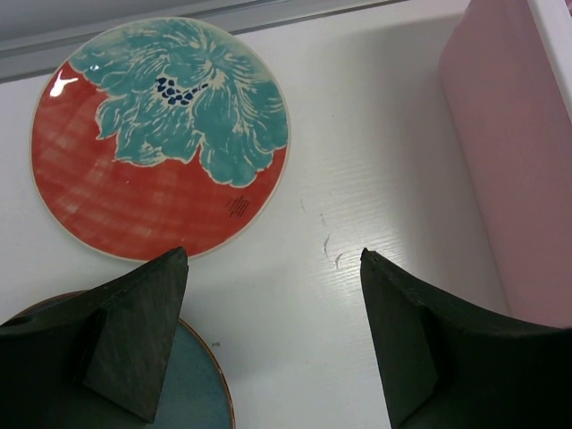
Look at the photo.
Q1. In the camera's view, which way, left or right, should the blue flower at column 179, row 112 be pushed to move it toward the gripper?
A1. right

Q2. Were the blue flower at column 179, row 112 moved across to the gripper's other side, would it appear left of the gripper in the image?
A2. no

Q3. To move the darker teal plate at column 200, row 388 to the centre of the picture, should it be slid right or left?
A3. right

